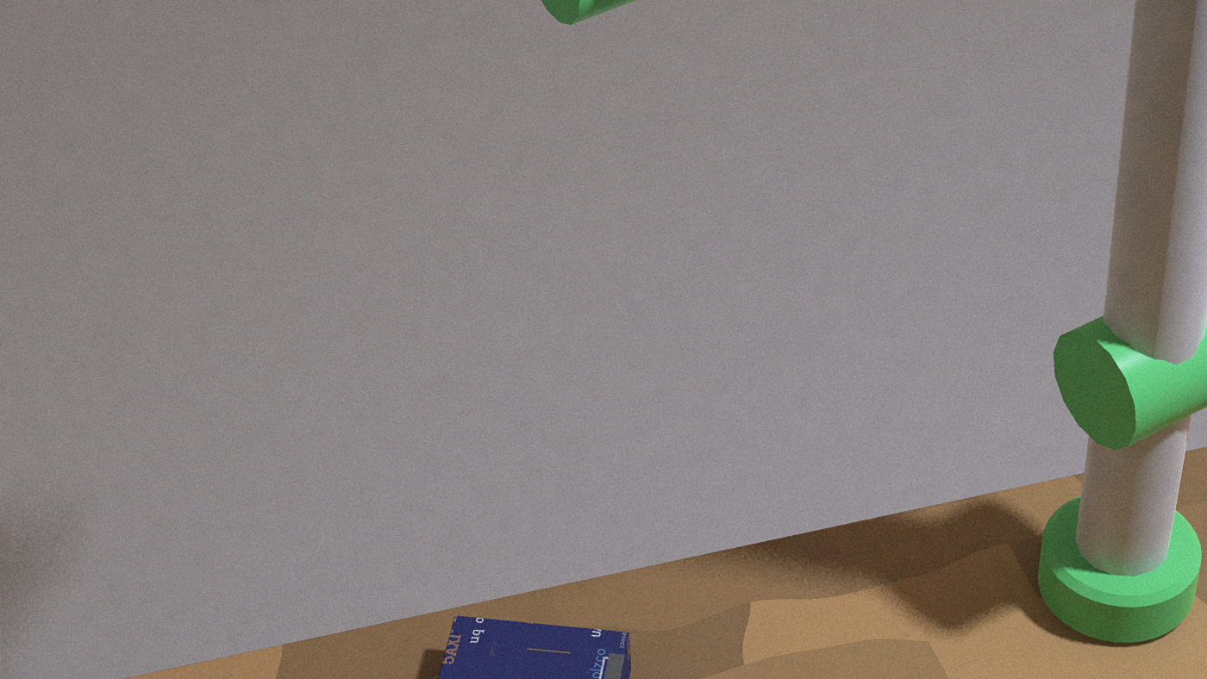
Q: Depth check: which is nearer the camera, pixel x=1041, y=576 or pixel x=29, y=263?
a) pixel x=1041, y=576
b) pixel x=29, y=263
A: a) pixel x=1041, y=576
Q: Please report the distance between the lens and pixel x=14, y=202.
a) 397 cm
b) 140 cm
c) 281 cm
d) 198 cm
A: c) 281 cm
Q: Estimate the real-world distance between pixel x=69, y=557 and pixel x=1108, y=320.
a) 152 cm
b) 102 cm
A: a) 152 cm
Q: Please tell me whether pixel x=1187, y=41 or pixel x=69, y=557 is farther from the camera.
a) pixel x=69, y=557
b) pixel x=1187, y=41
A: a) pixel x=69, y=557
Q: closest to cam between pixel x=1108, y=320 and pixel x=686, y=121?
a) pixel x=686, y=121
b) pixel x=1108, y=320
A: b) pixel x=1108, y=320
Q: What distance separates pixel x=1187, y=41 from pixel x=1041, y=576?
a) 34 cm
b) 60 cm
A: a) 34 cm
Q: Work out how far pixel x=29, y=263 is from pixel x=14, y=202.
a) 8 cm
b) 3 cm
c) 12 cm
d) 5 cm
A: c) 12 cm
